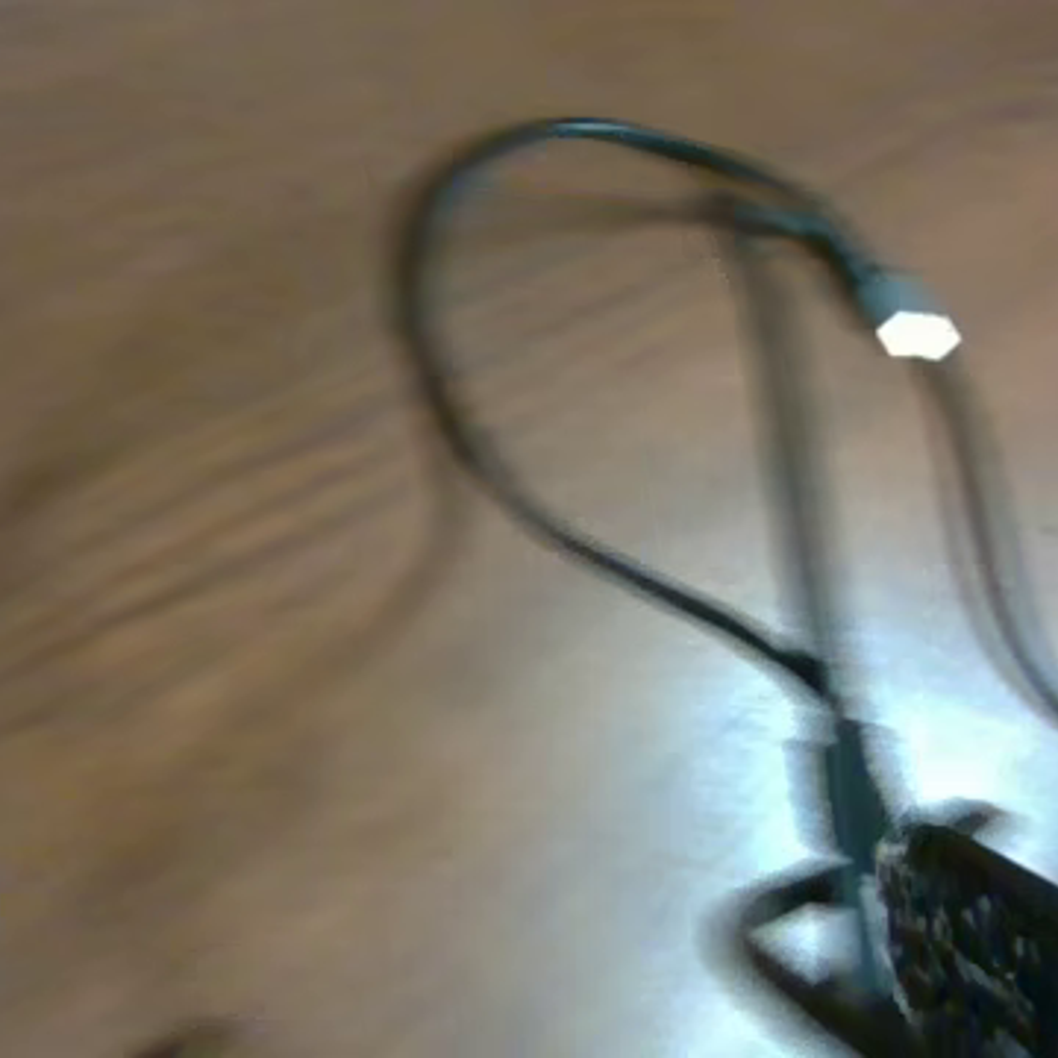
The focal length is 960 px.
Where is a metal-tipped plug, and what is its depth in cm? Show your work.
Position in the image: (912, 327)
Edges: (876, 274), (935, 359)
Span in the image = √((935 - 876)² + (359 - 274)²) = 103 px
True span ≈ 3.7 cm
Distance from the camera = focal length · true span / span in the image = 960 · 3.7 / 103 = 34.5 cm
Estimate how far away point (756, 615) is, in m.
0.289
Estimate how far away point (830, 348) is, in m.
0.324
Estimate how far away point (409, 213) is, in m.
0.276
